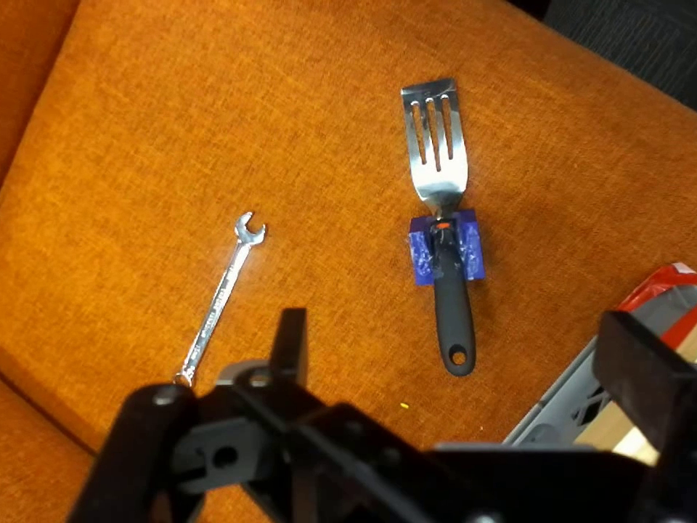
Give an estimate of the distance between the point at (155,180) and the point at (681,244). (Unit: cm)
42.1 cm
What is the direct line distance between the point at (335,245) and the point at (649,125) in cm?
25.0 cm
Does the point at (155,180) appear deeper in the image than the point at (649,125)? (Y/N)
Y
